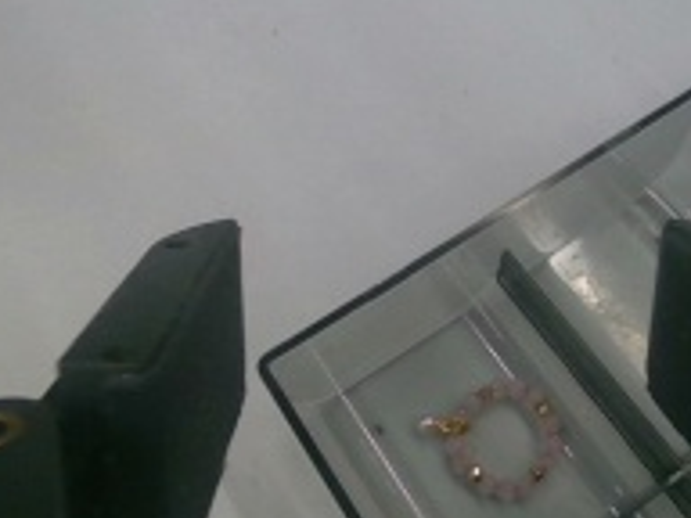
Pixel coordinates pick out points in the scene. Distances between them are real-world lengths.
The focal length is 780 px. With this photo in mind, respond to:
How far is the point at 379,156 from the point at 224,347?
13.9 centimetres

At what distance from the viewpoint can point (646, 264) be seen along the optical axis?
0.662 ft

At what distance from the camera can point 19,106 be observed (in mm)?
238

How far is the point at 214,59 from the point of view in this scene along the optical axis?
0.241 metres

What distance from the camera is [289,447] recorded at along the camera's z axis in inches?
7.51

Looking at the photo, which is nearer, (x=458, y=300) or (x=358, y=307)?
(x=358, y=307)

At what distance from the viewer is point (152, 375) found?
0.226ft

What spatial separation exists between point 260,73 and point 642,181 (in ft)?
0.380

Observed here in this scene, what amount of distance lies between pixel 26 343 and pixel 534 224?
0.133m

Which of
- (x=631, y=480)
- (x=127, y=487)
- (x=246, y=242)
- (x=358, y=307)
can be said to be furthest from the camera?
(x=246, y=242)

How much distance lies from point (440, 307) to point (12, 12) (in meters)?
0.176

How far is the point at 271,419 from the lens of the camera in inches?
7.62

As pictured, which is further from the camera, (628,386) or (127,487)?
(628,386)

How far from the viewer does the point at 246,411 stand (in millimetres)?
195

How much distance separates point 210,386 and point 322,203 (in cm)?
13.6

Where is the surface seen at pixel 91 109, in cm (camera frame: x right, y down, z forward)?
(-7.7, -4.5, 23.6)

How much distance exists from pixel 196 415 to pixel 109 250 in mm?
147

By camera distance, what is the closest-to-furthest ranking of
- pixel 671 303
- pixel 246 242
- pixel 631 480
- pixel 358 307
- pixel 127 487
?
pixel 127 487 < pixel 671 303 < pixel 358 307 < pixel 631 480 < pixel 246 242

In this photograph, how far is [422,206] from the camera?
0.216m

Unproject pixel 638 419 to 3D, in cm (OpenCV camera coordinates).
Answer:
(7.0, 3.8, 18.5)

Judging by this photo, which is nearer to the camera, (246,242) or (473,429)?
(473,429)

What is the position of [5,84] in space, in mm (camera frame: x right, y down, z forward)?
(-105, -54, 242)

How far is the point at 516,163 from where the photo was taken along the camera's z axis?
0.219 metres
